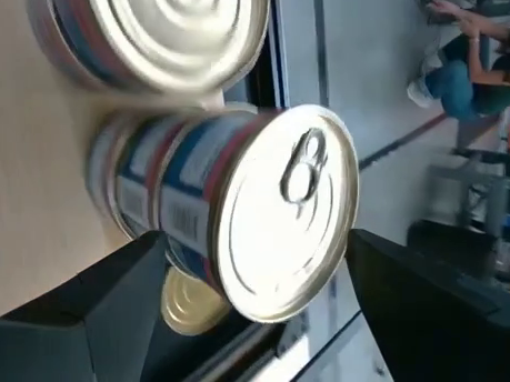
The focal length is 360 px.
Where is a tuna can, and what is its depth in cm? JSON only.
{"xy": [258, 208], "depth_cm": 13.4}
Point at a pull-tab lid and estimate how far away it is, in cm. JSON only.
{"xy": [288, 204], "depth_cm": 14.5}
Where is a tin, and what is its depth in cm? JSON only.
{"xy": [193, 308], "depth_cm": 30.7}
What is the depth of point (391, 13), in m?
2.101
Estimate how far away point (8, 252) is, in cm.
19.0
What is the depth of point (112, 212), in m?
0.189
